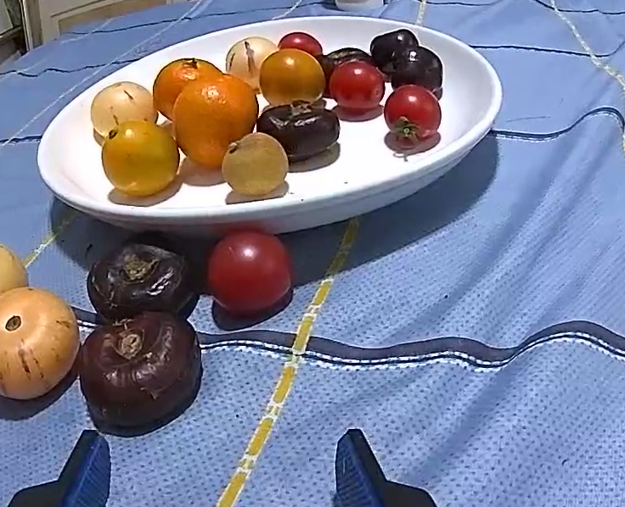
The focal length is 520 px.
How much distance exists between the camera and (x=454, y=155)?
0.663 ft

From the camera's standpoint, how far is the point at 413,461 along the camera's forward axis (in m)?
0.137

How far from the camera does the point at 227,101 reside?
9.49 inches

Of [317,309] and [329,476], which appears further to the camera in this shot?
[317,309]

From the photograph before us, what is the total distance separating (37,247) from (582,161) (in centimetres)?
28.5

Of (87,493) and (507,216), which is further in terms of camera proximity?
(507,216)

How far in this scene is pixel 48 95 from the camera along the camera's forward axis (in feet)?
1.537

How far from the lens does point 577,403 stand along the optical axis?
0.468 ft

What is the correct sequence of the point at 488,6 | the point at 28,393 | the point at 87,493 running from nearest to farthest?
the point at 87,493
the point at 28,393
the point at 488,6

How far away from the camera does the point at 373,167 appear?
0.813 ft

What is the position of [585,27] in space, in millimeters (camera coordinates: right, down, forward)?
(281, -230, 440)

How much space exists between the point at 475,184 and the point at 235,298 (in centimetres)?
13.0

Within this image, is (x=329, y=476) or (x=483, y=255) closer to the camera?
(x=329, y=476)

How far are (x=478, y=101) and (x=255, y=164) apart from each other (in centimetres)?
12.1

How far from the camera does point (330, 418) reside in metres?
0.153

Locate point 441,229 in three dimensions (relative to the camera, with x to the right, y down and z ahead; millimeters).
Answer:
(54, -11, 217)

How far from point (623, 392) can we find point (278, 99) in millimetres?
233

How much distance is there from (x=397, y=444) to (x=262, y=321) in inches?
2.72

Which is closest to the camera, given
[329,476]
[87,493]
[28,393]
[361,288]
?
[87,493]

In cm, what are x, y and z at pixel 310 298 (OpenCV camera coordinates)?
(-0.1, 1.6, 19.3)

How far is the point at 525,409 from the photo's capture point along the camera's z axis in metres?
0.143

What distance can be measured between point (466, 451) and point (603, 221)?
0.132 metres

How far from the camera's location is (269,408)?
16.0 centimetres
